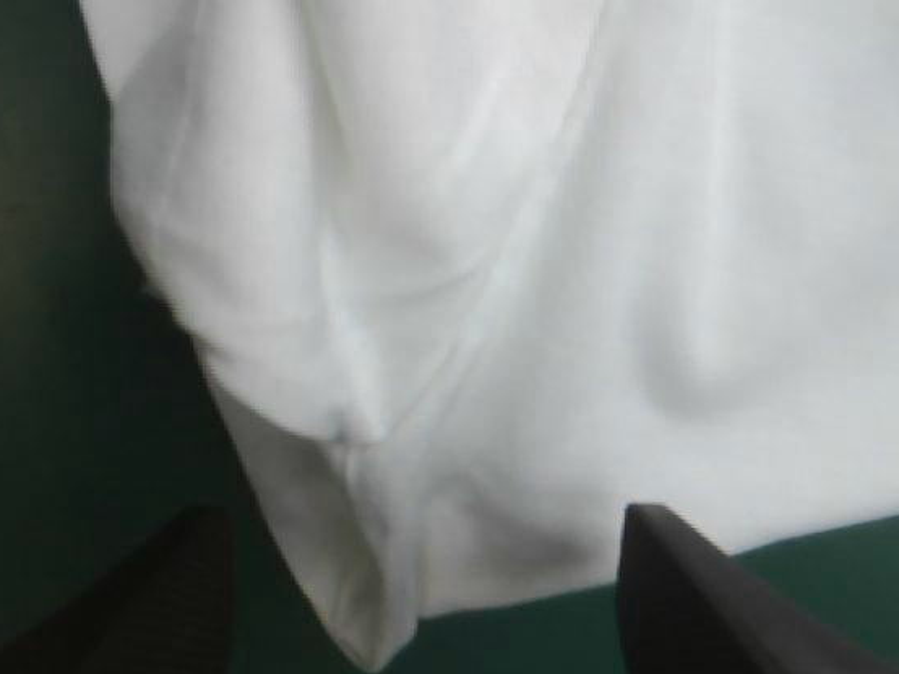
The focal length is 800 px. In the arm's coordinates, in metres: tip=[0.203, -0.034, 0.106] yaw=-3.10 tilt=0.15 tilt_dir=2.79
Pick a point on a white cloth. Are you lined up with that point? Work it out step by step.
White cloth: at (513, 268)
Spot straight below the gripper: (422, 509)
Error right in the image ≈ 0.017 m
Error up in the image ≈ 0.039 m
Image right, in the arm's axes = (cos(yaw), sin(yaw)) = (cos(-3.10), sin(-3.10)) = (-0.999, -0.042)
Image up, in the arm's axes = (-sin(yaw), cos(yaw)) = (0.042, -0.999)
Move = error right * image right + error up * image up = 0.017 * (-0.999, -0.042) + 0.039 * (0.042, -0.999) = (-0.015, -0.040) m
Target = tip + move = (0.203, -0.034) + (-0.015, -0.040) = (0.188, -0.074) m
Length of the move = sqrt((-0.015)^2 + (-0.040)^2) = 0.043 m
Lined up (within 0.02 m)? 0.043 >= 0.02, so no
